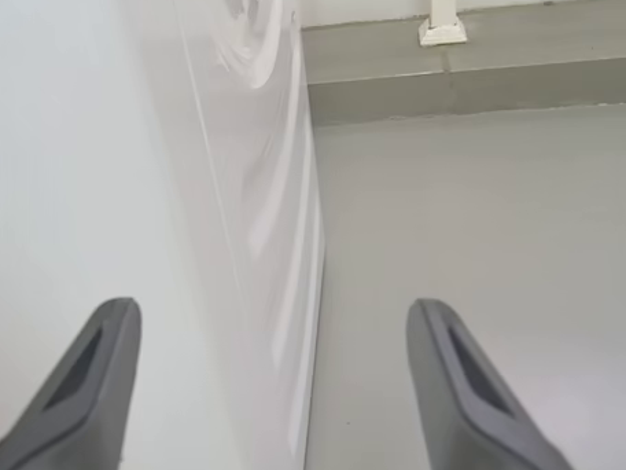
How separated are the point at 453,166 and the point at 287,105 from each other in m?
0.487

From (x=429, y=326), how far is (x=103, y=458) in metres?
0.050

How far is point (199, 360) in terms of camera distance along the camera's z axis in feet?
1.068

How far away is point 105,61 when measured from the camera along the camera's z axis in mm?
237

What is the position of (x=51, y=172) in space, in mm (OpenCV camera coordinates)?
(-108, -26, 266)

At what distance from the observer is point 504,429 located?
83mm

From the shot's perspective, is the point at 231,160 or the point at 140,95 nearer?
the point at 140,95

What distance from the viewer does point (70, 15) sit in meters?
0.228

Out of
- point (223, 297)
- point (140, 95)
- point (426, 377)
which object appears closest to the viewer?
point (426, 377)

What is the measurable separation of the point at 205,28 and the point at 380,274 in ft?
1.793

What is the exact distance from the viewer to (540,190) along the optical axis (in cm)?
94.3

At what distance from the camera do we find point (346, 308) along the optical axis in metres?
0.783

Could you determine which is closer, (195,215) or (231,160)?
(195,215)

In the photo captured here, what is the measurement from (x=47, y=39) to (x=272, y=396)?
0.284 m

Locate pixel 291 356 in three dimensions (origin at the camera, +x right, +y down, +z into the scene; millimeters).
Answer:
(-20, 100, 549)

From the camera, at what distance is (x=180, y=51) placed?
28.4 cm

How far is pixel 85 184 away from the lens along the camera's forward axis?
0.269 m

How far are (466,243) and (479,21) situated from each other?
0.589 metres

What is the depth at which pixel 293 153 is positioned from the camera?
23.88 inches

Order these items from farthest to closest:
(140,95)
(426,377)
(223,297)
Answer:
(223,297) → (140,95) → (426,377)

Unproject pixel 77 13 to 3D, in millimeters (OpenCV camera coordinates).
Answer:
(-82, -77, 227)

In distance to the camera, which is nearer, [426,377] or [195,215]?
[426,377]

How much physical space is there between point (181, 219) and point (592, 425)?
496mm
